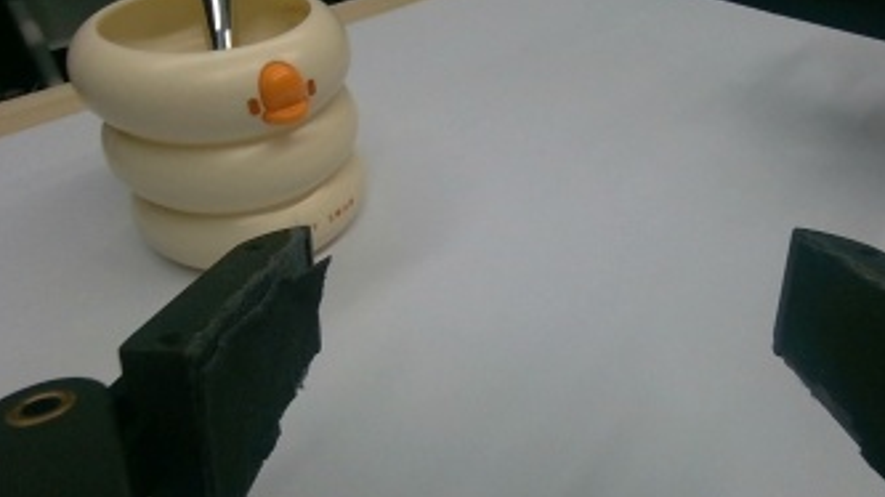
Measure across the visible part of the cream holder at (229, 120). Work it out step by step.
Real size: about 9.5 cm
Opposite edges: (101, 142), (349, 97)
Size in pixels = sqrt((349 - 101)^2 + (142 - 97)^2) = 252 px
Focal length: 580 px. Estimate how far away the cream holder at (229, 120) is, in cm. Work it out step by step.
Depth = focal length * real size / size in pixels = 580 * 9.5 / 252 = 21.9 cm
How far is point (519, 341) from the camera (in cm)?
23.7
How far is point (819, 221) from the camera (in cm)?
31.0
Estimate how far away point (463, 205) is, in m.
0.304
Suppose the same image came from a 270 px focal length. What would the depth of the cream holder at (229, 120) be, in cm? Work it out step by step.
Depth = focal length * real size / size in pixels = 270 * 9.5 / 252 = 10.2 cm
